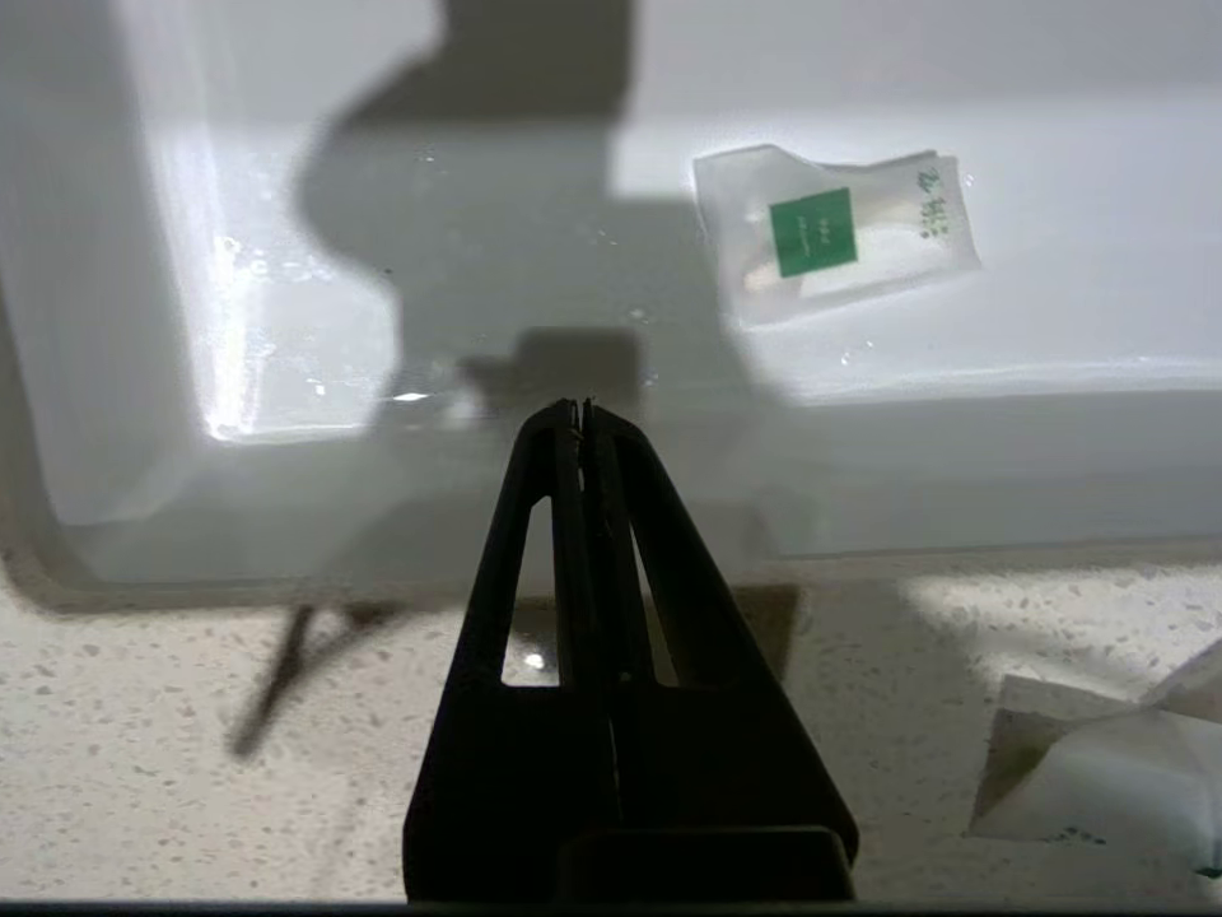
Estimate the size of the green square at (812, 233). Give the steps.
Real size: about 2.9 cm
Edges: (774, 240), (853, 226)
Size in the image = sqrt((853 - 774)^2 + (240 - 226)^2) = 80 px
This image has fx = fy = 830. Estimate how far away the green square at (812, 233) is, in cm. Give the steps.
Depth = focal length * real size / size in the image = 830 * 2.9 / 80 = 30.1 cm
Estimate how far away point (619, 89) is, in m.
0.309
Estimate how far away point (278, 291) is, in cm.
32.1
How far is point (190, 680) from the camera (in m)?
0.240
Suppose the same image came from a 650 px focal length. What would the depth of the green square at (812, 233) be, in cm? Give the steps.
Depth = focal length * real size / size in the image = 650 * 2.9 / 80 = 23.6 cm
